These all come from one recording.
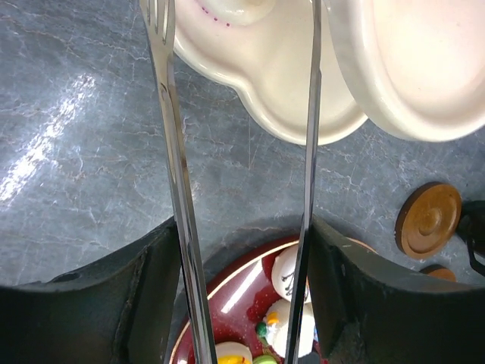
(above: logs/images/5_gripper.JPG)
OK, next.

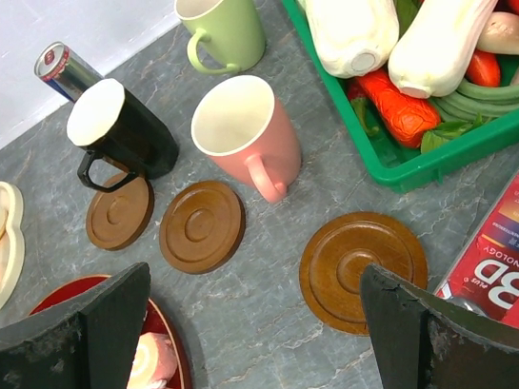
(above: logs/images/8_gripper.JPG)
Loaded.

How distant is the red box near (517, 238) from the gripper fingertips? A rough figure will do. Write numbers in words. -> Eight inches.
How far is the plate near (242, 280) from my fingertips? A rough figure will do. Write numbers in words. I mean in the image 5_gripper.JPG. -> Seven inches.
